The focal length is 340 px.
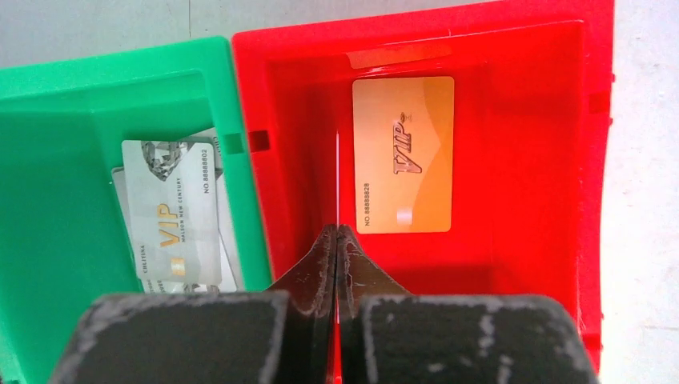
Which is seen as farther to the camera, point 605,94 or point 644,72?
point 644,72

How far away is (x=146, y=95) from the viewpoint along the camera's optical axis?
18.0 centimetres

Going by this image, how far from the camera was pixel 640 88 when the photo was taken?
0.177 meters

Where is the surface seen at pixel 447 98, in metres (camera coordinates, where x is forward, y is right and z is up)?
(0.178, 0.056, 0.049)

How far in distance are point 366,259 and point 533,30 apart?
9.2cm

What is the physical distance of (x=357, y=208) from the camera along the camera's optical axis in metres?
0.194

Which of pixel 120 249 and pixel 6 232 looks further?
pixel 120 249

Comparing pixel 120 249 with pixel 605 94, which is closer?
pixel 605 94

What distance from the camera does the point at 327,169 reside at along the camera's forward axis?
190 mm

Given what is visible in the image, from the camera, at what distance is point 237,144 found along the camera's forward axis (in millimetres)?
116

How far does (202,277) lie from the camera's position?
0.685 ft

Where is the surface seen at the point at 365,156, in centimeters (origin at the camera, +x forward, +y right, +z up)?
(18.7, 1.3, 2.0)

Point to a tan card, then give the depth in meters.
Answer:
(403, 154), 0.186 meters

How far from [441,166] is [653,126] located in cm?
11.4

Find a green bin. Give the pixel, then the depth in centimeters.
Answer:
(48,159), 16.6 centimeters

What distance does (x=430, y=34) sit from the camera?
112 mm

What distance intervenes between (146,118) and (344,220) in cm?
12.5

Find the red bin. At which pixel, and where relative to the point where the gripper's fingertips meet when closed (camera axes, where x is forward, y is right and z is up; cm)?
(520, 159), offset (0.2, 8.1, 3.3)

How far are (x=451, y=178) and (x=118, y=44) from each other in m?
0.196

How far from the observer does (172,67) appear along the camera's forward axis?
112 mm
